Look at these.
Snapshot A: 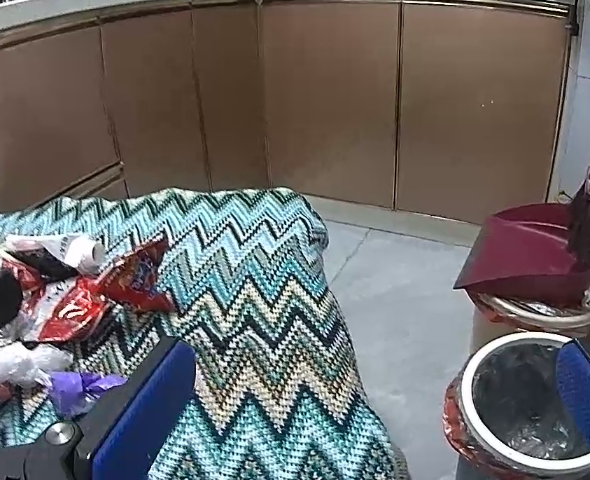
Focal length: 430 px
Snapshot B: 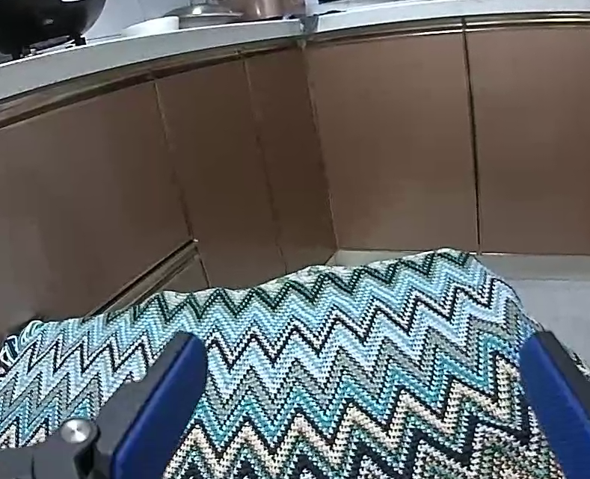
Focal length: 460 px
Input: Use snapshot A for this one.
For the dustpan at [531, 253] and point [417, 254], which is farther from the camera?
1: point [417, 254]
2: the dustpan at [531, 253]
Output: 1
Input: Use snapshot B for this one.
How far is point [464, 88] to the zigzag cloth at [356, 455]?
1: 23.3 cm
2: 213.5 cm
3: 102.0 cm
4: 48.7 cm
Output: 3
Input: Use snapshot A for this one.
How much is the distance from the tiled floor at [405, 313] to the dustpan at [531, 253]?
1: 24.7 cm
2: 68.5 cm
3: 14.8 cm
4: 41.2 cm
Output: 4
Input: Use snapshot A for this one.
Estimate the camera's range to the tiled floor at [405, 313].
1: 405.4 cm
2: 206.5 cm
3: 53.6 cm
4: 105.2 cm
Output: 4
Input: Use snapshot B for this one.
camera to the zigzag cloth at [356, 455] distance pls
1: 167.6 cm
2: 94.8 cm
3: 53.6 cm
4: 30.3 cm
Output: 4
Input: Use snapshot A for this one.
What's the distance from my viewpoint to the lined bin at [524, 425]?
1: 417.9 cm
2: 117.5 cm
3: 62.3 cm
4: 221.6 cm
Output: 3
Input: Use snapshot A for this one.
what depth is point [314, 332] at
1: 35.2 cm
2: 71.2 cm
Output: 1
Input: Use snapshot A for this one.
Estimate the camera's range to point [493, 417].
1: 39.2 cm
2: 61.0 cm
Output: 2
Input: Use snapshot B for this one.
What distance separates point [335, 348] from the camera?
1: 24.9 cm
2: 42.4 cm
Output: 2
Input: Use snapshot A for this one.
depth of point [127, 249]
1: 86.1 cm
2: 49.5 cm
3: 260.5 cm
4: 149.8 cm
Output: 2
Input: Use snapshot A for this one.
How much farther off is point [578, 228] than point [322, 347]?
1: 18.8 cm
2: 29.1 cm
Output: 1
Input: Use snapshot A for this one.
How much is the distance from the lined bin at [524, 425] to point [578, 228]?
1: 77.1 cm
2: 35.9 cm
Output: 2
